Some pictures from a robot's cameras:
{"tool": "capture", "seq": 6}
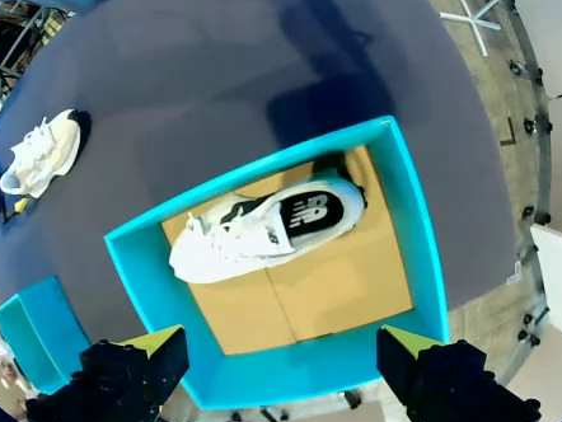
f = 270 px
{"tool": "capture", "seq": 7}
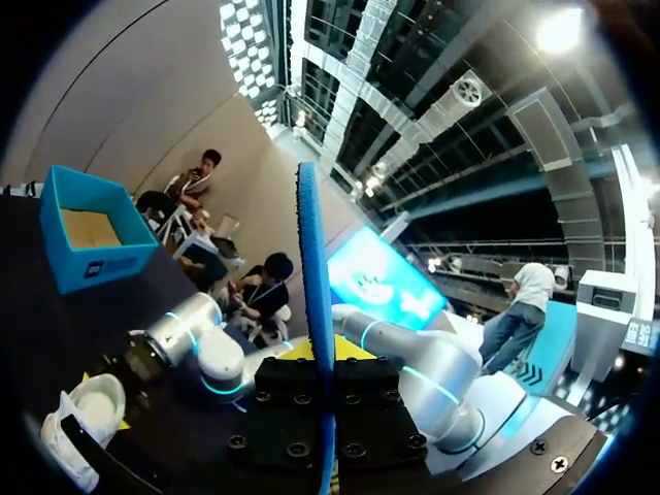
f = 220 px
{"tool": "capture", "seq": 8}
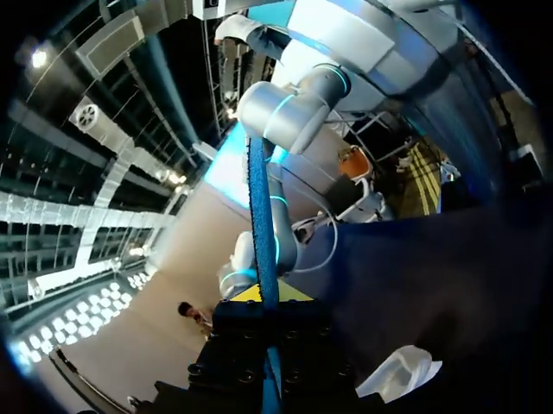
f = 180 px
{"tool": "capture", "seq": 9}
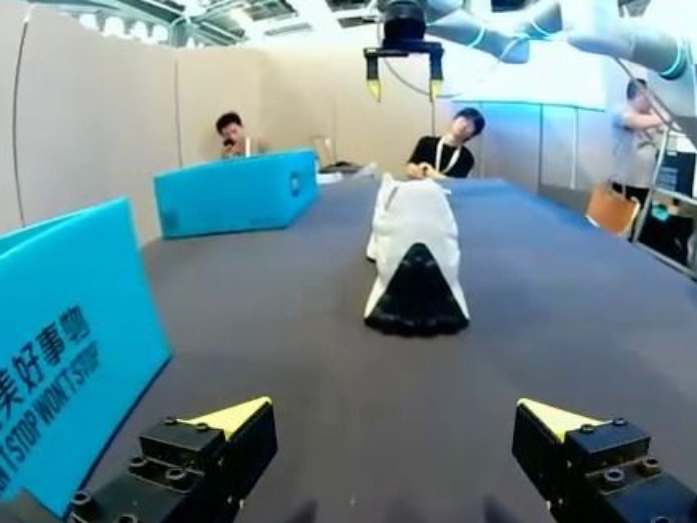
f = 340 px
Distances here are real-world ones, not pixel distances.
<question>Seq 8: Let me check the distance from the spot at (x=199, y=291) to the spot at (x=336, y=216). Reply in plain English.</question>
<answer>Measured point to point, the spot at (x=199, y=291) and the spot at (x=336, y=216) are 204.9 cm apart.</answer>
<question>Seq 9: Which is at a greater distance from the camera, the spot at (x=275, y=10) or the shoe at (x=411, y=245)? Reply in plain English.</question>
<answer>Of the two, the spot at (x=275, y=10) and the shoe at (x=411, y=245), the farther is the spot at (x=275, y=10).</answer>
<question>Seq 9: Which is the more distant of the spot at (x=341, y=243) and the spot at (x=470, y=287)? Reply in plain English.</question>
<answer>Comparing how far the spot at (x=341, y=243) and the spot at (x=470, y=287) are from the camera, the farther is the spot at (x=341, y=243).</answer>
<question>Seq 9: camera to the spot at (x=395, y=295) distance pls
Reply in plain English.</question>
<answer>From the lens, the spot at (x=395, y=295) is about 27.0 cm away.</answer>
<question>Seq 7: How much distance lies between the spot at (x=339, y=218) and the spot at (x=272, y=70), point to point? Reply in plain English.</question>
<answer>The distance separating the spot at (x=339, y=218) and the spot at (x=272, y=70) is roughly 552.5 cm.</answer>
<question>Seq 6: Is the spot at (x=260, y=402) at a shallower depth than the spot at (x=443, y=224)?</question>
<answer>yes</answer>
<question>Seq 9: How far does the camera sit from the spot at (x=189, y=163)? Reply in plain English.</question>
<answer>The picture puts the spot at (x=189, y=163) at a depth of 244.2 cm.</answer>
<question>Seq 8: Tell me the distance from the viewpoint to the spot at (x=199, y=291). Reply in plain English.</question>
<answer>The depth of the spot at (x=199, y=291) is 223.8 cm.</answer>
